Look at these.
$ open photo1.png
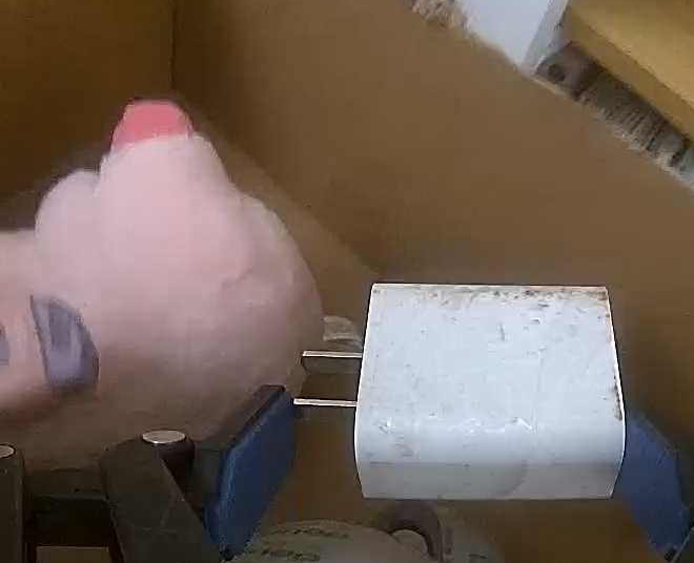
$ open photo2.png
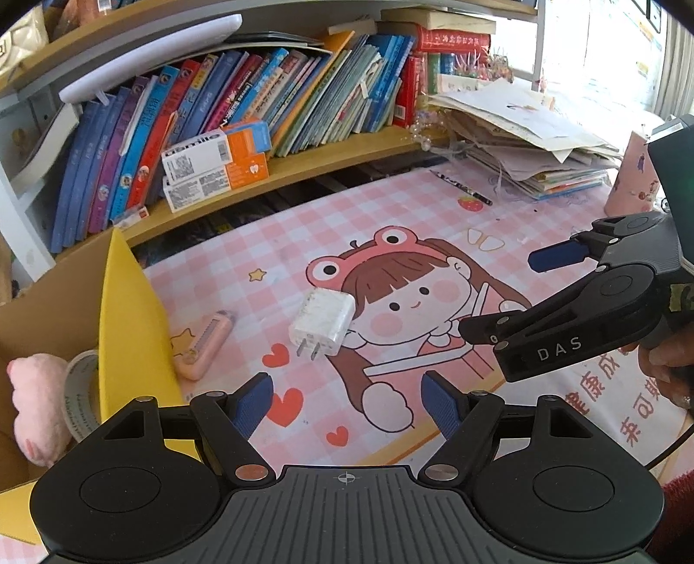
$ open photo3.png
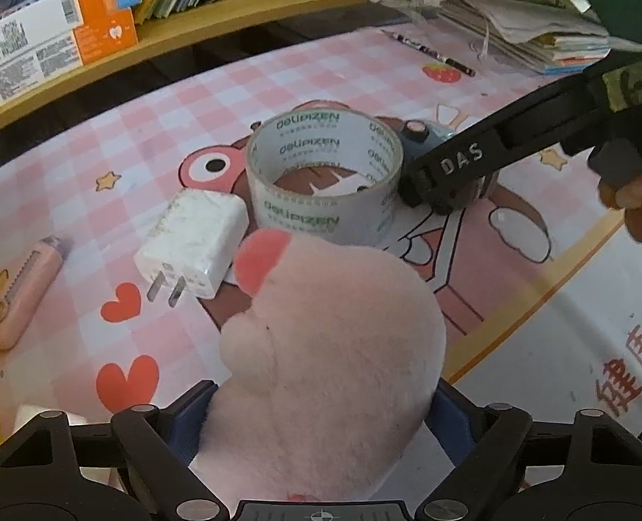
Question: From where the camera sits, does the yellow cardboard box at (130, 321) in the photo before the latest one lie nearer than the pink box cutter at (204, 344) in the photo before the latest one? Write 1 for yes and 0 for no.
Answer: 1

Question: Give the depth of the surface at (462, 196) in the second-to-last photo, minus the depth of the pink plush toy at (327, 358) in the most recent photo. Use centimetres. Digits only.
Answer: 32.9

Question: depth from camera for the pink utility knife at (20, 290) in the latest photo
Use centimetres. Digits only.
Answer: 19.7

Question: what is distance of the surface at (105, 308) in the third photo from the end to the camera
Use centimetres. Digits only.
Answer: 17.3

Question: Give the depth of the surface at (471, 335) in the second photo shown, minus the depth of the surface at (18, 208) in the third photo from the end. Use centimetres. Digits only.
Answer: -7.0

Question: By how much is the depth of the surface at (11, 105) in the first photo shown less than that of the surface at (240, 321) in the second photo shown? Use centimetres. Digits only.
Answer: 8.1

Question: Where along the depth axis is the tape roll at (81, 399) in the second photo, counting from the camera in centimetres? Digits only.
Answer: 19.3

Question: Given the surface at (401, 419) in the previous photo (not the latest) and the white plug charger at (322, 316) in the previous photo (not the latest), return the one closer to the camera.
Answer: surface at (401, 419) in the previous photo (not the latest)

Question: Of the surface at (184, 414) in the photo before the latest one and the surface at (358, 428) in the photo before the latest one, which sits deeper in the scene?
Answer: surface at (358, 428) in the photo before the latest one

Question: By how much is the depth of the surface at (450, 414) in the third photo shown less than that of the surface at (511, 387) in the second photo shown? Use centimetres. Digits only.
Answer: 13.4

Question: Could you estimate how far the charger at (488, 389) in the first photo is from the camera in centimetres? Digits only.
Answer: 13.6

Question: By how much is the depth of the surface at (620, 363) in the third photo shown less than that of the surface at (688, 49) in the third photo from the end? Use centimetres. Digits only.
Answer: 11.6

